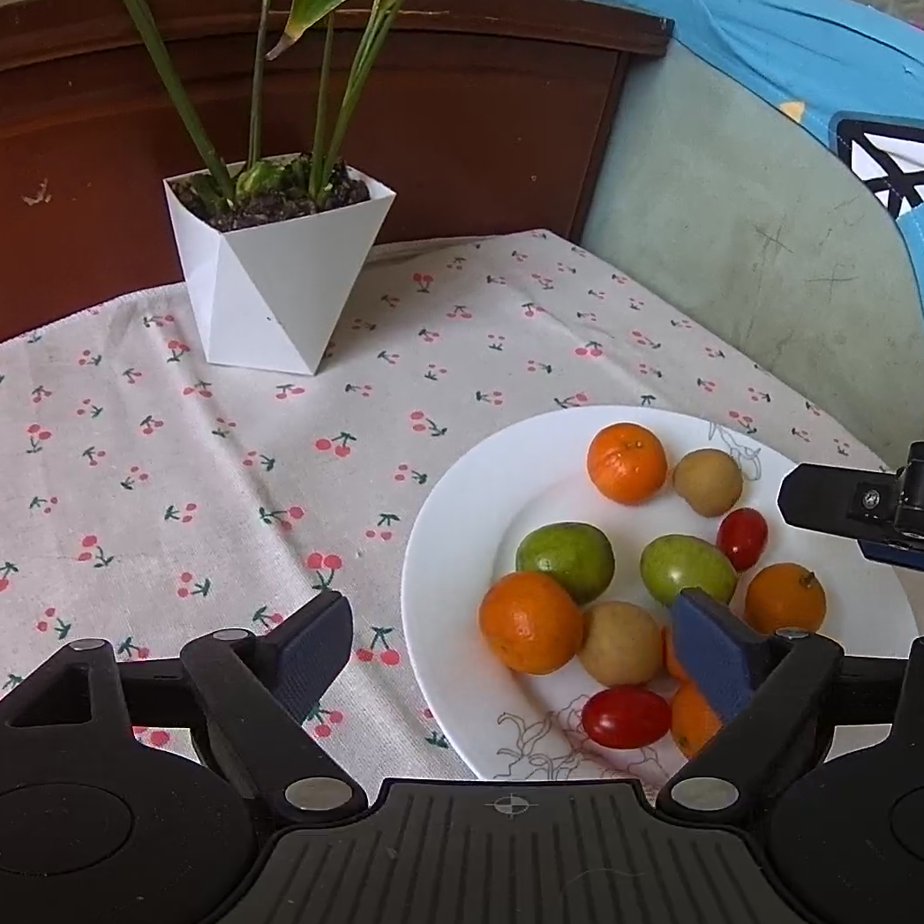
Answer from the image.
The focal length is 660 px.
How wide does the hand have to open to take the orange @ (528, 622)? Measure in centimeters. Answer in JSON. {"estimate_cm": 2.9}
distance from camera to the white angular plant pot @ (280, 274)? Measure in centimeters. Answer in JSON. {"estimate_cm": 25.7}
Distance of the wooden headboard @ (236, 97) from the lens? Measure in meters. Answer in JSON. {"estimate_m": 0.268}
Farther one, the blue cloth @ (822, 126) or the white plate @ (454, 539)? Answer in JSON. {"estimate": "blue cloth"}
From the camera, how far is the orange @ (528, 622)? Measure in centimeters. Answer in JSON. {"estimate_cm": 18.7}
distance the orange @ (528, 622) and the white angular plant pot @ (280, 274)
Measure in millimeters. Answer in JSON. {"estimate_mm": 174}
